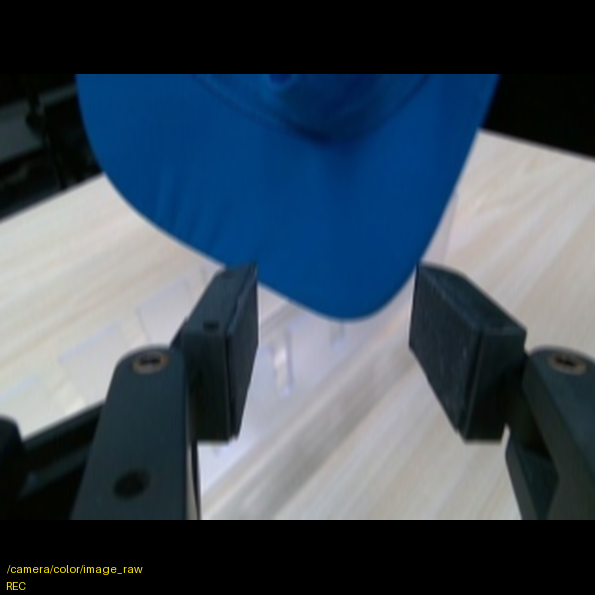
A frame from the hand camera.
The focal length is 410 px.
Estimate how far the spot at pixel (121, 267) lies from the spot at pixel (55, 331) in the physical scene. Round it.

roughly 7 centimeters

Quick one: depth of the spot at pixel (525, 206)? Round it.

roughly 34 centimeters

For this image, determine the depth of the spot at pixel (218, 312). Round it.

roughly 8 centimeters

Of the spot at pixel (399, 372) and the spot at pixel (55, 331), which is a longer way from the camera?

the spot at pixel (55, 331)

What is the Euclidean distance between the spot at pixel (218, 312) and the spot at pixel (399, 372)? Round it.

roughly 18 centimeters

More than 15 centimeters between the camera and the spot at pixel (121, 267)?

yes

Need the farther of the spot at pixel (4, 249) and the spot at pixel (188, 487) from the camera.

the spot at pixel (4, 249)

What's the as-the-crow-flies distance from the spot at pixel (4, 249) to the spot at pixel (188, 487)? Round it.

roughly 39 centimeters

